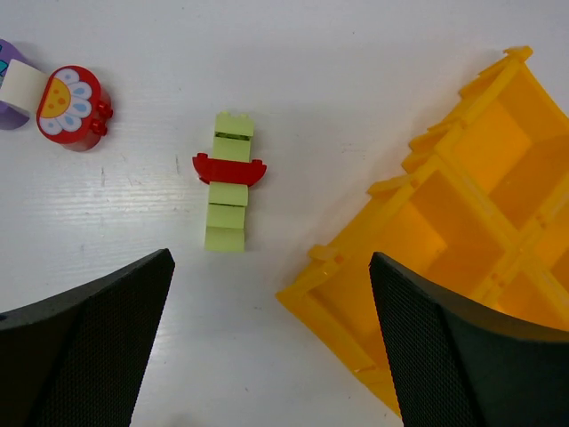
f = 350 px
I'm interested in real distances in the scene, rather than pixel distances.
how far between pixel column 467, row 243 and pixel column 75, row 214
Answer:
Close to 36.4 centimeters.
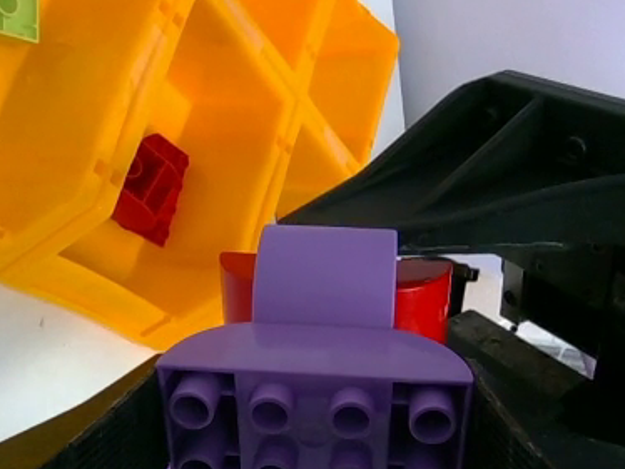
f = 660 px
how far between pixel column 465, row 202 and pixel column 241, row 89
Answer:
Close to 28.5 centimeters.
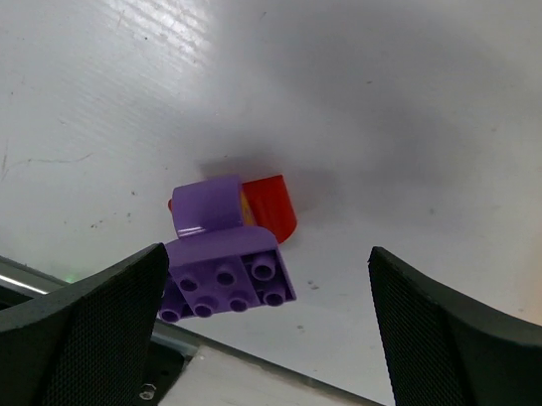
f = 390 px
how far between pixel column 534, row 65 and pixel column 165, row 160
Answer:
Close to 17.4 centimeters.
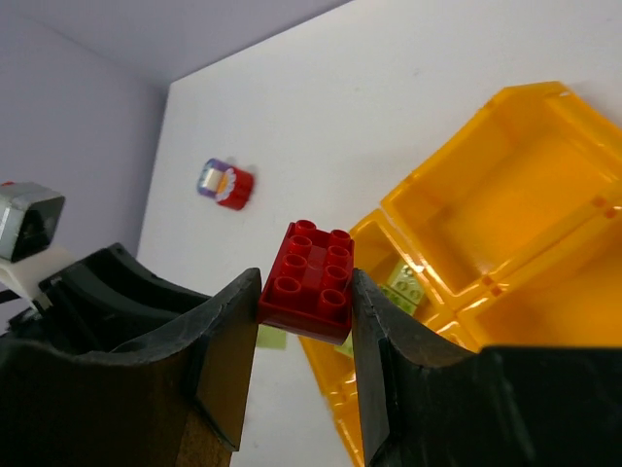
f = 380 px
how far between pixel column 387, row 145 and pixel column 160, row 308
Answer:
Close to 31.2 centimeters.
